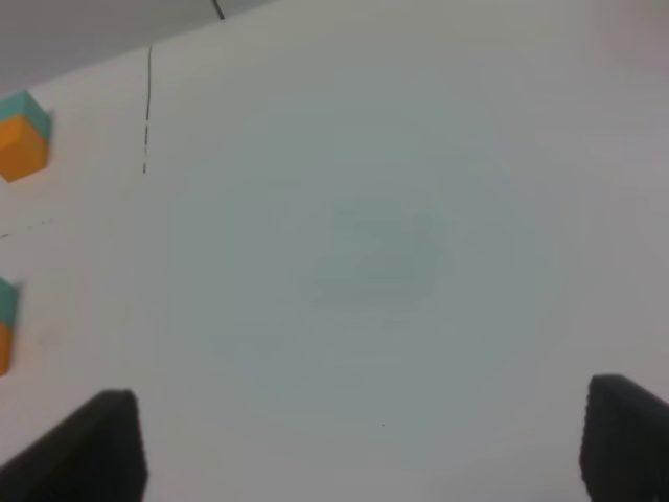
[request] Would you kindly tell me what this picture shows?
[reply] A pale, mostly empty surface with teal and orange blocks at the left edge, a few thin dark lines, and blurry dark gripper fingers in the lower corners.
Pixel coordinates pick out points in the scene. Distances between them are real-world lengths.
[request] I'd like to know the distance between the spot at pixel (76,77) and the spot at pixel (112,162). Tell me briefly.
[reply] I'd say 6.5 inches.
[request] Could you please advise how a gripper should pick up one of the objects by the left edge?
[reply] Line the fingers up with two opposite flat sides and close them gently before lifting.
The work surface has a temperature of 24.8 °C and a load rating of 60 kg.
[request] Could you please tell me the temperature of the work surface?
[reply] 24.8 °C
[request] From the spot at pixel (418,354), how far is the point @ (21,141)? Tell me briefly.
[reply] Around 17.1 inches, point to point.
[request] Work out how far the point @ (21,141) is from the camera's viewpoint. Tell me briefly.
[reply] The camera is 23.4 inches from the point @ (21,141).
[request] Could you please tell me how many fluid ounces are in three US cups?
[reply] There are 24 US fluid ounces in three US cups.
